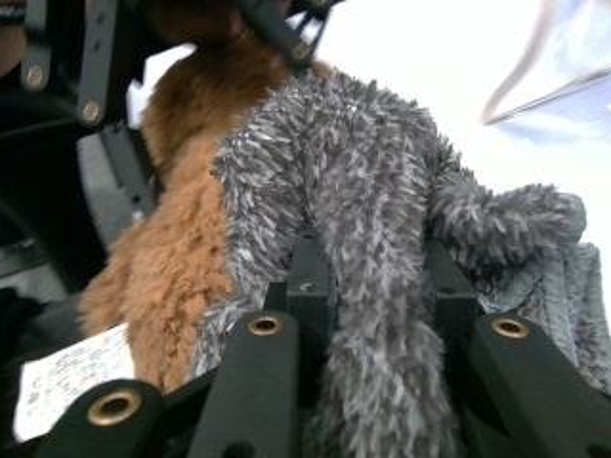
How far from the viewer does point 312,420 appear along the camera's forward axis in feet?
0.23

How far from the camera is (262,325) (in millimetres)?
73

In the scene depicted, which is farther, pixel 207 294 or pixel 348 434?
pixel 207 294

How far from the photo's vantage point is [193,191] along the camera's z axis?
166 millimetres

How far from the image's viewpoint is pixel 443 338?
74mm

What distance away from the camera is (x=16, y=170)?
0.41m

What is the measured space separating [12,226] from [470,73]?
138.5cm

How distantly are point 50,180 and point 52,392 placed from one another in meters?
0.31

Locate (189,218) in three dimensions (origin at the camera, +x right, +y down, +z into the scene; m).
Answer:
(-0.044, -0.004, 0.159)

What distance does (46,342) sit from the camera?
348 millimetres

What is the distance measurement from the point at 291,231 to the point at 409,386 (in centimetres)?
5.0

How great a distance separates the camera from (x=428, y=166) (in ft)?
0.33

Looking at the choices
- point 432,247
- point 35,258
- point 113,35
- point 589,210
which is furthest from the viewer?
point 35,258

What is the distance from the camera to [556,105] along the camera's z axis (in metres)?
0.33

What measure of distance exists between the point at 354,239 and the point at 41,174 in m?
0.44

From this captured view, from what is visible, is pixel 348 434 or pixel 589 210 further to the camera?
pixel 589 210

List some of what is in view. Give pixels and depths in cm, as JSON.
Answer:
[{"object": "grey fuzzy cloth", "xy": [348, 191], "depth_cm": 9.3}]

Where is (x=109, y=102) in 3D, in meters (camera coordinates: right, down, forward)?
(-0.073, -0.048, 0.158)
